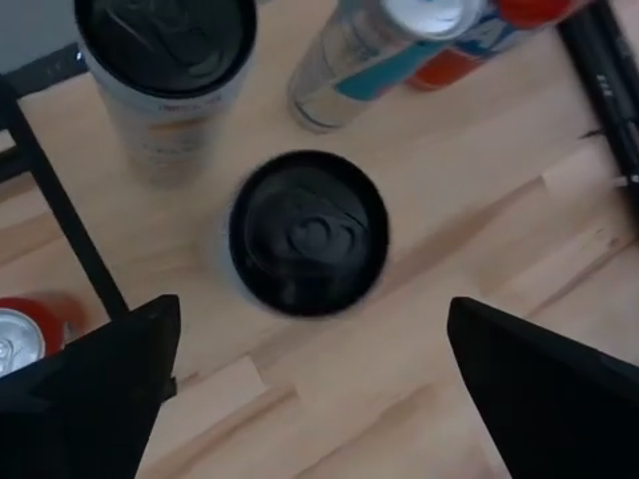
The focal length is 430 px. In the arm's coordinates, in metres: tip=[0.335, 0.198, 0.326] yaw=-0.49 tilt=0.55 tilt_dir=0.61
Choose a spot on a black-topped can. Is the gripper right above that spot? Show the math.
Black-topped can: pixel (305, 232)
Where the gripper would land: (291, 315)
Error right in the image: about 0.004 m
Error up in the image: about 0.026 m
Image right, in the arm's axes = (cos(yaw), sin(yaw)) = (cos(-0.49), sin(-0.49)) = (0.882, -0.471)
Image up, in the arm's axes = (-sin(yaw), cos(yaw)) = (0.471, 0.882)
Move = error right * image right + error up * image up = 0.004 * (0.882, -0.471) + 0.026 * (0.471, 0.882) = (0.016, 0.021) m
New position = tip + move = (0.335, 0.198) + (0.016, 0.021) = (0.351, 0.219) m
Distance to move = sqrt(0.016^2 + 0.021^2) = 0.026 m
Lined up (within 0.02 m)? 0.026 >= 0.02, so no
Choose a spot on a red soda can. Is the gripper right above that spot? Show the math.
Red soda can: pixel (479, 44)
Where the gripper would land: (291, 315)
Error right in the image: about 0.136 m
Error up in the image: about 0.153 m
Image right, in the arm's axes = (cos(yaw), sin(yaw)) = (cos(-0.49), sin(-0.49)) = (0.882, -0.471)
Image up, in the arm's axes = (-sin(yaw), cos(yaw)) = (0.471, 0.882)
Move = error right * image right + error up * image up = 0.136 * (0.882, -0.471) + 0.153 * (0.471, 0.882) = (0.192, 0.071) m
New position = tip + move = (0.335, 0.198) + (0.192, 0.071) = (0.527, 0.269) m
Distance to move = sqrt(0.192^2 + 0.071^2) = 0.205 m
Lined up (within 0.02 m)? 0.205 >= 0.02, so no
